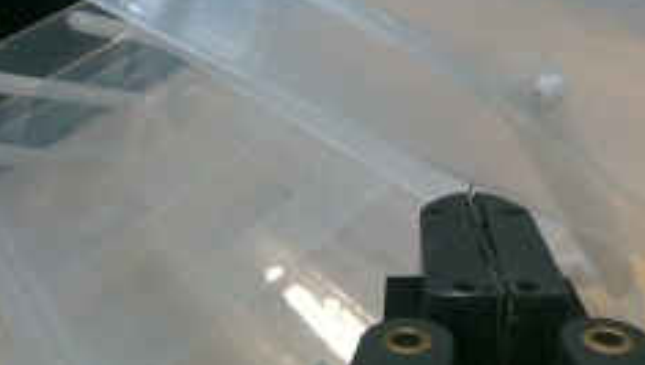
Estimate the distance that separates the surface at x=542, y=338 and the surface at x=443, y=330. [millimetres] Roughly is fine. 16 millimeters.
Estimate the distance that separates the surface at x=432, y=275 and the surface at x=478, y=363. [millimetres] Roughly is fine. 14 millimeters.
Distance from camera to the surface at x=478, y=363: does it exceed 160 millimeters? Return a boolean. False
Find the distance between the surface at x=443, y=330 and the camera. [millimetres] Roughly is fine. 73 millimeters.
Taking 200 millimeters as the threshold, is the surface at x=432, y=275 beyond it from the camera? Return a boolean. False
